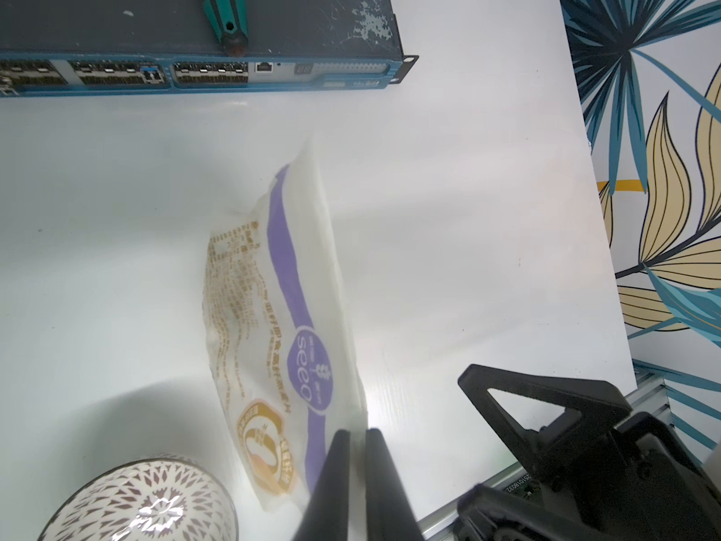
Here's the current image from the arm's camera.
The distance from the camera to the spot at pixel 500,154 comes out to 39.7 centimeters.
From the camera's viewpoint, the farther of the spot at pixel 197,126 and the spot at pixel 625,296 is the spot at pixel 625,296.
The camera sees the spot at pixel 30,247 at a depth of 22.4 centimeters.
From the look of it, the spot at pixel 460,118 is 37.8 centimeters from the camera.
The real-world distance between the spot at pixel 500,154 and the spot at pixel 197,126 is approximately 35.4 centimeters.
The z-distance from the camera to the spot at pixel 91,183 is 23.9 centimeters.
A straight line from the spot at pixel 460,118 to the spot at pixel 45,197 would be 41.5 centimeters long.
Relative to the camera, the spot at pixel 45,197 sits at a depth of 22.8 centimeters.
